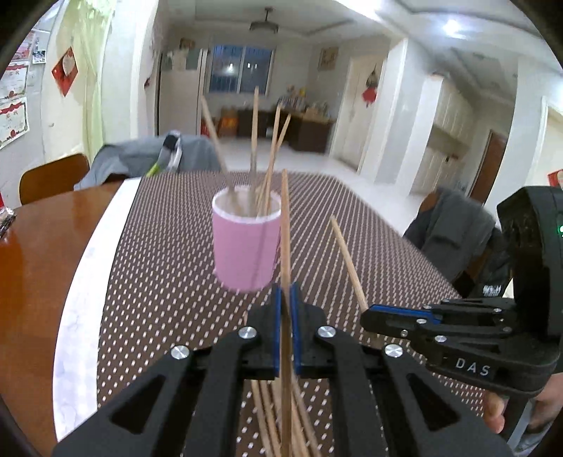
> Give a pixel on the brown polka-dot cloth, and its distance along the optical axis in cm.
(169, 267), 26cm
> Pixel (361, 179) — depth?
Approx. 292cm
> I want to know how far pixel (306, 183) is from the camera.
Approx. 56cm
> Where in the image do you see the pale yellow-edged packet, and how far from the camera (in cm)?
No pale yellow-edged packet visible
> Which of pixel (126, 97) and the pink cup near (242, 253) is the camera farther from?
Pixel (126, 97)
